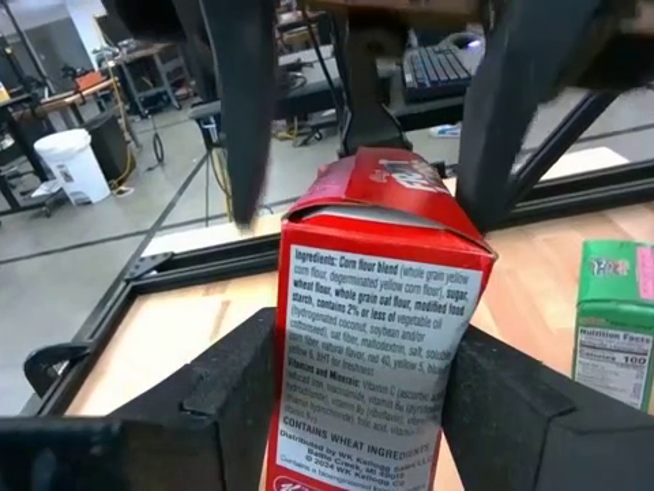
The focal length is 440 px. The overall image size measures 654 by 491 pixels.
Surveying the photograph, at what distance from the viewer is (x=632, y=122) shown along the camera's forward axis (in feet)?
9.459

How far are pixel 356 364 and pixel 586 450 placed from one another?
4.4 cm

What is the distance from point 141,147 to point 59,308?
2.933 meters

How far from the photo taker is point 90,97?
4.573 meters

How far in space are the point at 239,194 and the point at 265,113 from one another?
21mm

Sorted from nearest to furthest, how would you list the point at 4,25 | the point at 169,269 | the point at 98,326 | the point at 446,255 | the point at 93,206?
the point at 446,255 < the point at 98,326 < the point at 169,269 < the point at 93,206 < the point at 4,25

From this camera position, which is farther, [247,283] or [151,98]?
[151,98]

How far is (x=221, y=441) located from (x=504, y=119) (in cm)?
9.0

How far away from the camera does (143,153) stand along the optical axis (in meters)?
4.729

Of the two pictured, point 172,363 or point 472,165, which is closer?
point 472,165

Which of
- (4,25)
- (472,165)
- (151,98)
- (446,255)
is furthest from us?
(151,98)

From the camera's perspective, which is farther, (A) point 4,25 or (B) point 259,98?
(A) point 4,25

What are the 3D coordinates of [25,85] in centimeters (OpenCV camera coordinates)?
(-266.0, -141.1, 377.3)

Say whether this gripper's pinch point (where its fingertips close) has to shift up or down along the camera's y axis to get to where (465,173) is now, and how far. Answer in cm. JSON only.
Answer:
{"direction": "up", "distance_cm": 3.7}

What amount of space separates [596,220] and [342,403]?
54.8 centimetres

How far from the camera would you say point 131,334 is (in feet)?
1.778

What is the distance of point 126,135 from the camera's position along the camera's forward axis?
460.4 cm

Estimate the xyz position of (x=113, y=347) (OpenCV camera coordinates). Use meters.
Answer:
(-0.261, 0.124, 0.527)

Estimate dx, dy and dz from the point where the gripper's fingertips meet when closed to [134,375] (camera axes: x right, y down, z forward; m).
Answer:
(-0.218, 0.123, 0.364)

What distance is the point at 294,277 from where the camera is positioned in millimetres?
89

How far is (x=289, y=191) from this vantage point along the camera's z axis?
3.110 meters

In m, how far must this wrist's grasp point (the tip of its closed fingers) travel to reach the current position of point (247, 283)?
0.491

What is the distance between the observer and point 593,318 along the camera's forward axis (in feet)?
0.844

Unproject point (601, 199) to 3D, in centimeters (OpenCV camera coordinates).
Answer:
(33.4, -5.6, 54.7)

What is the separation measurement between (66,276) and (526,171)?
291.4 centimetres

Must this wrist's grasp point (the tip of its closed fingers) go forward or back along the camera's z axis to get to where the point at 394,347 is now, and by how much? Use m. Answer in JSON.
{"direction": "back", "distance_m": 0.023}

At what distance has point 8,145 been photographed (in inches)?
158.82
